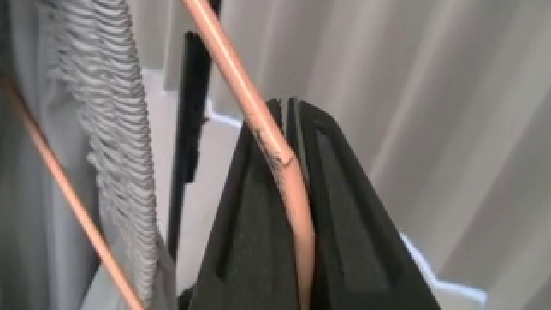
the surface at <534, 237> camera range:
1.3m
distance from camera to the surface at <522, 184>:
1.2m
Euclidean distance the surface at <490, 202> to the surface at <254, 23>:
0.8m
